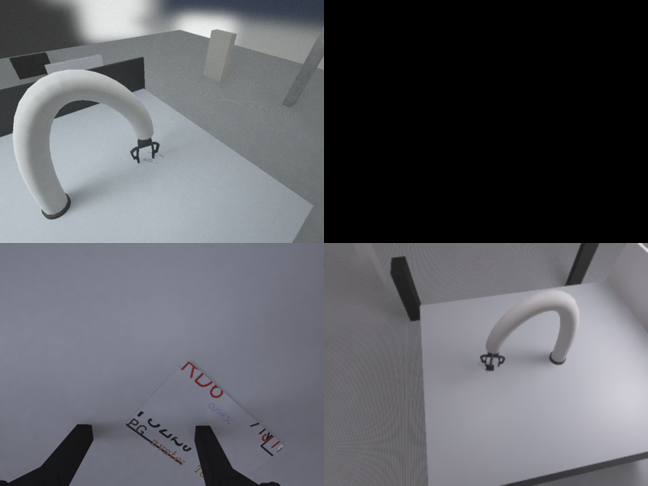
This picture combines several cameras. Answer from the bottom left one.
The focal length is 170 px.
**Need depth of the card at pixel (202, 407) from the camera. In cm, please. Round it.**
10 cm

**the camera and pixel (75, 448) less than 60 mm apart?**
No

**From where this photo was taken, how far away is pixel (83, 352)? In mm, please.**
88 mm

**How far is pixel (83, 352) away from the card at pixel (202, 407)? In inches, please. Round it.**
3 in

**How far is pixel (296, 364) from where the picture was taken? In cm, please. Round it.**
9 cm

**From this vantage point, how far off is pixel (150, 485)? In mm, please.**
115 mm

